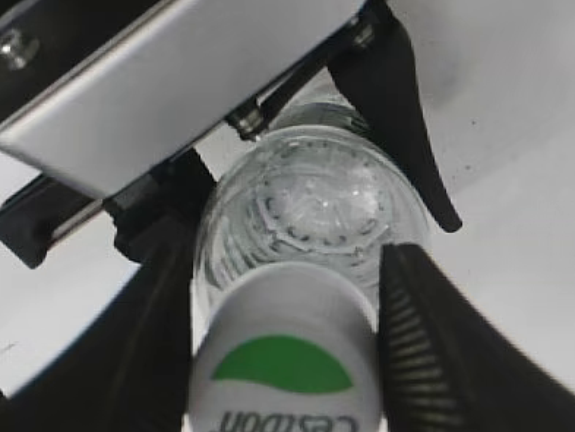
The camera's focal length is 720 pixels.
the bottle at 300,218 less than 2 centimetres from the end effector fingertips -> No
